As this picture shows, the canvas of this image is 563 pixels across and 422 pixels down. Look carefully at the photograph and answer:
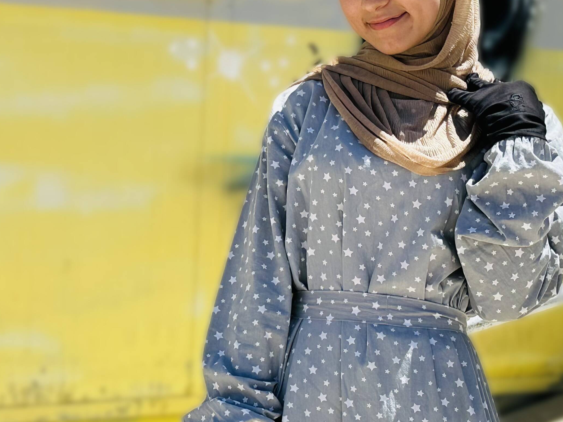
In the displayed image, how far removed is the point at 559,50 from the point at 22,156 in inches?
78.3

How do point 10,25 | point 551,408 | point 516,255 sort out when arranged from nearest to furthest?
point 516,255 < point 10,25 < point 551,408

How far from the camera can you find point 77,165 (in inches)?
141

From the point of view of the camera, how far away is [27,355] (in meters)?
3.59

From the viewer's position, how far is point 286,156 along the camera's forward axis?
1691 mm

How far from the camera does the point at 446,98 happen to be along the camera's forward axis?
1.67m

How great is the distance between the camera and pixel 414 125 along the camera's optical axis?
1.65 meters

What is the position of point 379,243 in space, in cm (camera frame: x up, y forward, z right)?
(-5, 165, 14)

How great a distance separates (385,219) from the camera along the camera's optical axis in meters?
1.63

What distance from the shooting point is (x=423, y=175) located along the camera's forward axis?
1.62m

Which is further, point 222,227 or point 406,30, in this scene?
point 222,227

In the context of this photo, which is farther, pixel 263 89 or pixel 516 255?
pixel 263 89

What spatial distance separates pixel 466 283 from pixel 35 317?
2.17 meters

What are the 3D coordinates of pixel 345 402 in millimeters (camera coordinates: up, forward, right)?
(-263, 1617, 88)

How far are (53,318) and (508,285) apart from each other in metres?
2.25

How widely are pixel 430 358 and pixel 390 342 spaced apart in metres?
0.06

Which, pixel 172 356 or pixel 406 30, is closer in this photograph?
pixel 406 30

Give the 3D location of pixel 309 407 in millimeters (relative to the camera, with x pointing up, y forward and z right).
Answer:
(-272, 1634, 39)

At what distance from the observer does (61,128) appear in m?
3.56

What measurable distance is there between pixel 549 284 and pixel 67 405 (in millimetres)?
2324

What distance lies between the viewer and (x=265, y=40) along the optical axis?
379 centimetres

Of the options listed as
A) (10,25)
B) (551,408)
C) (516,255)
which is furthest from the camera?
(551,408)

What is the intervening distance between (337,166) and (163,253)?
84.6 inches
